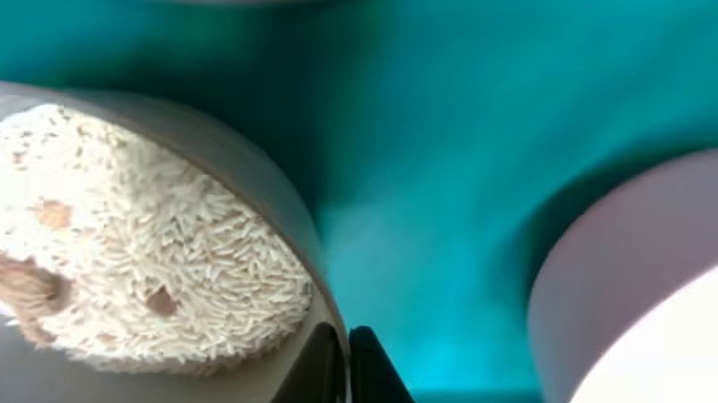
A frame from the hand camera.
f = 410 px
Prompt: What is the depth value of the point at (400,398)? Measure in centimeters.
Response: 6.1 centimeters

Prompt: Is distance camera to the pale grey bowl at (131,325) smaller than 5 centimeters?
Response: No

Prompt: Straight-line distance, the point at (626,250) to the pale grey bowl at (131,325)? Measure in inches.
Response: 5.5 inches

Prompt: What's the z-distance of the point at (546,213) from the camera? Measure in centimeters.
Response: 12.6 centimeters

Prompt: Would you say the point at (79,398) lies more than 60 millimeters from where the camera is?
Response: Yes

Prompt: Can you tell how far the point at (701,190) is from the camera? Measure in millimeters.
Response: 95 millimeters

